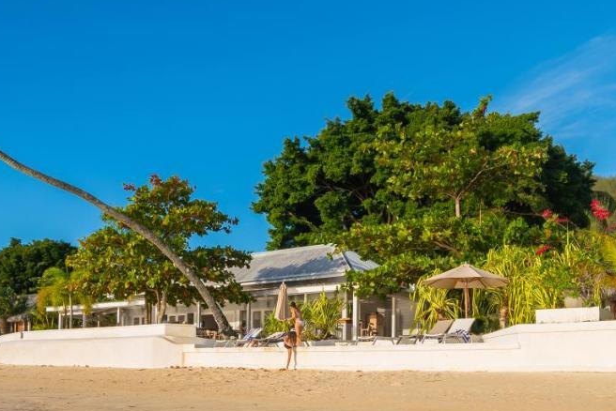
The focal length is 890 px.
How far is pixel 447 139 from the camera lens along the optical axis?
932 inches

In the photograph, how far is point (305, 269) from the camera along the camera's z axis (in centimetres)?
2897

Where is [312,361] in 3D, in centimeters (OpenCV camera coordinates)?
(10, 329, 1884)

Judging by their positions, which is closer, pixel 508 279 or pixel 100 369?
pixel 508 279

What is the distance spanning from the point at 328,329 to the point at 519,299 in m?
5.51

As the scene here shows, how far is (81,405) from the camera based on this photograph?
13371mm

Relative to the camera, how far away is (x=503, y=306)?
64.1 feet

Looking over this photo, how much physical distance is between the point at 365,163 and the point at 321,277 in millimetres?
9793

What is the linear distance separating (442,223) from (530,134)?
516 inches

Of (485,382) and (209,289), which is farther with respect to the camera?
(209,289)

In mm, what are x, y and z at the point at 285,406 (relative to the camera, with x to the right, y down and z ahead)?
(-288, 2677, 11944)

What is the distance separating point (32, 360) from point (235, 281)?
21.0ft

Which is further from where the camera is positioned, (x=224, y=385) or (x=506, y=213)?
(x=506, y=213)

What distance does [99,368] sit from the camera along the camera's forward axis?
23013mm

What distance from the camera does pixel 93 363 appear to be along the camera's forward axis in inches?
960

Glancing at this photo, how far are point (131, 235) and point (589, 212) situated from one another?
20202mm

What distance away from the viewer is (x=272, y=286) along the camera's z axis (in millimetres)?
29160

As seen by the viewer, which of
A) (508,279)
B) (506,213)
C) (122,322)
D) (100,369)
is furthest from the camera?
(122,322)

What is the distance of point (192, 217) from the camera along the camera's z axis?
25.1 metres

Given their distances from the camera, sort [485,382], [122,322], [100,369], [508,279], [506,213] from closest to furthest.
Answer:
[485,382], [508,279], [100,369], [506,213], [122,322]

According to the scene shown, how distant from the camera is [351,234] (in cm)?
2212

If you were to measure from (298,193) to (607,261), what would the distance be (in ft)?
69.5

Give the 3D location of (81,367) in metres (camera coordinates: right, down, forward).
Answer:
(-5.99, 4.29, 24.03)
